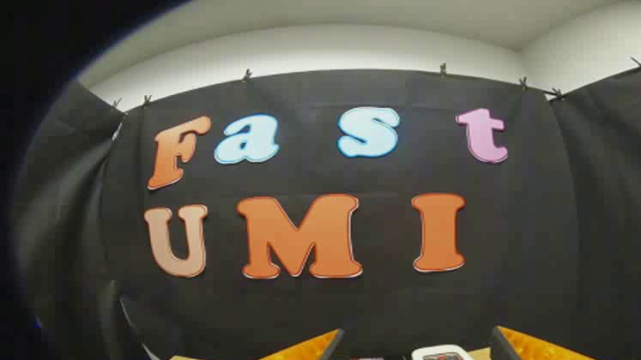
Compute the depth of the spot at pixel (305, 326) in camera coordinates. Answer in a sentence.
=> The spot at pixel (305, 326) sits about 0.796 metres away.
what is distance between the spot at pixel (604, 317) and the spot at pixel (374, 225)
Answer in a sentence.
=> It comes to 0.967 metres.
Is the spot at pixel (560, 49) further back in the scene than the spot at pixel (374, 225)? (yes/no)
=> yes
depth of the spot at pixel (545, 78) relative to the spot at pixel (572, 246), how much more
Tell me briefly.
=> 0.904 metres more distance.
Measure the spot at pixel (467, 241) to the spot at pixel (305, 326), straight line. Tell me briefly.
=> Roughly 0.625 metres.
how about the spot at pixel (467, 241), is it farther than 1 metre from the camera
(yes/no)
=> no
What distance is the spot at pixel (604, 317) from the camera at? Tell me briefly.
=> Maybe 0.485 metres.
